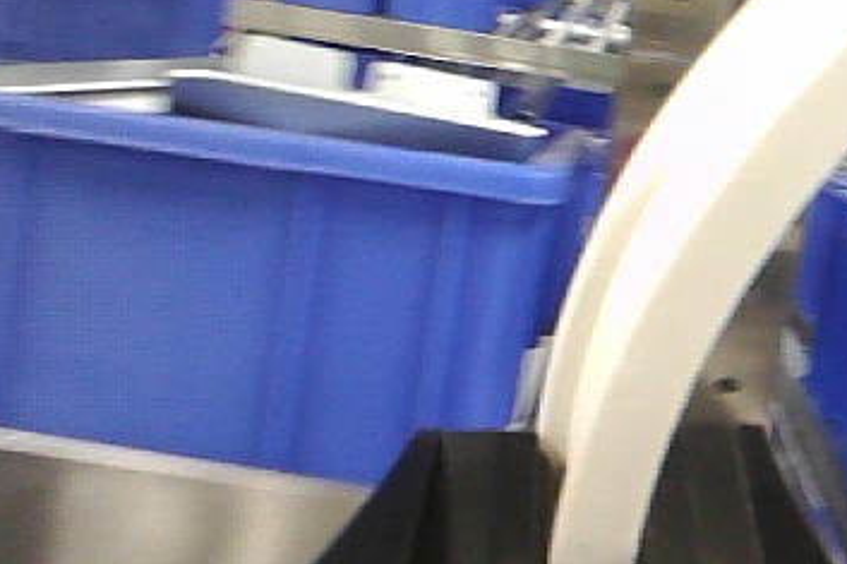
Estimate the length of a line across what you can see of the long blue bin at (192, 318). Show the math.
Actual size ≈ 15.3 cm
Edges: (181, 451), (209, 124)
Apparent size = √((209 - 181)² + (451 - 124)²) = 328 px
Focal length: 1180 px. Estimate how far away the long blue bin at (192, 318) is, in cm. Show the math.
Depth = focal length × actual size / apparent size = 1180 × 15.3 / 328 = 55.0 cm
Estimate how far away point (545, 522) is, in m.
0.097
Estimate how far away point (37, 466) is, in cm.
52.4
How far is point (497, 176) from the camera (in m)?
0.514
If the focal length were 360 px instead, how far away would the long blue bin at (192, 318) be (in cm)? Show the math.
Depth = focal length × actual size / apparent size = 360 × 15.3 / 328 = 16.8 cm
